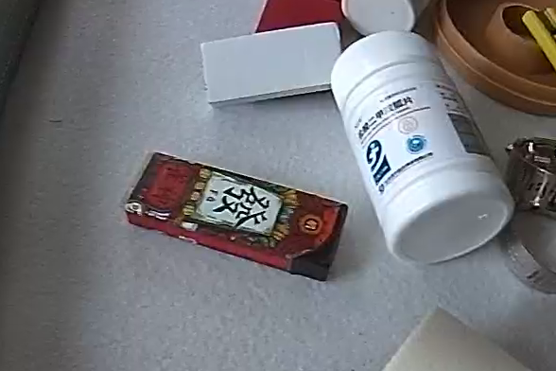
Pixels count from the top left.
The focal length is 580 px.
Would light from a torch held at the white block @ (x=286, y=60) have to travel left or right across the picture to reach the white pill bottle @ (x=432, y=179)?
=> Right.
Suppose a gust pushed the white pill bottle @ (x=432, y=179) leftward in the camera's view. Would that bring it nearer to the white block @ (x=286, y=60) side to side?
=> Yes.
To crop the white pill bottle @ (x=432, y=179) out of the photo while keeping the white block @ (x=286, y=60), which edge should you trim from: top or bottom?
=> Bottom.
